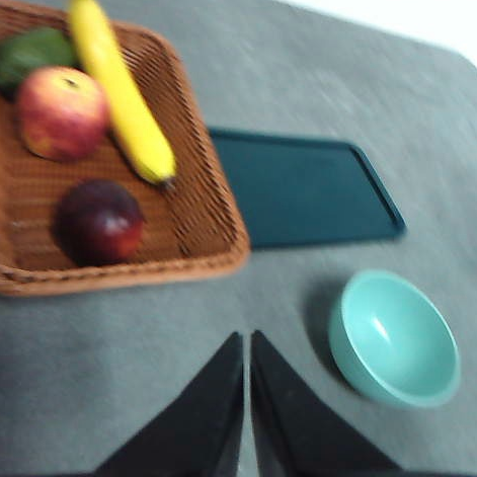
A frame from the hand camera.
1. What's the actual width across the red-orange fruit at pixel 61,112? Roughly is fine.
About 7 cm
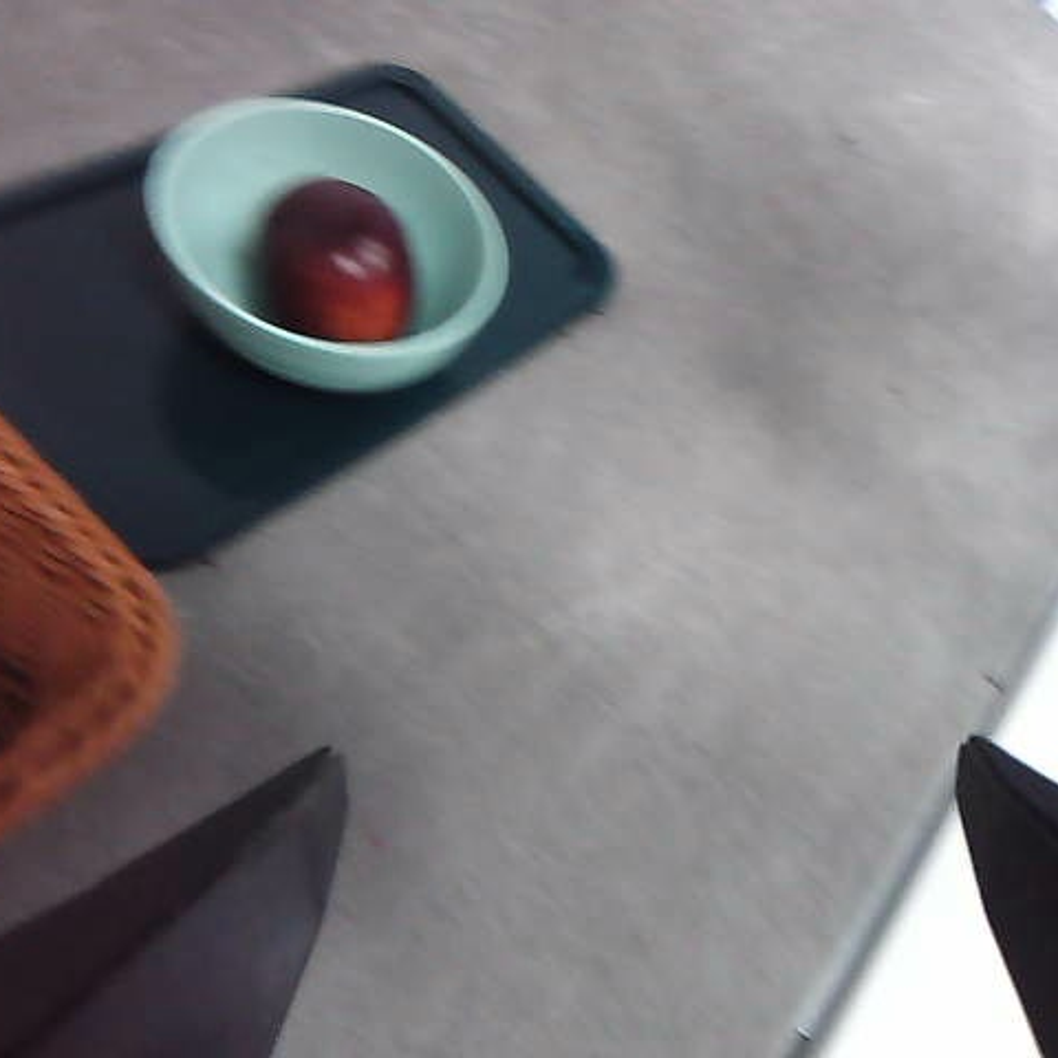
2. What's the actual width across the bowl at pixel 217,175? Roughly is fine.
About 13 cm
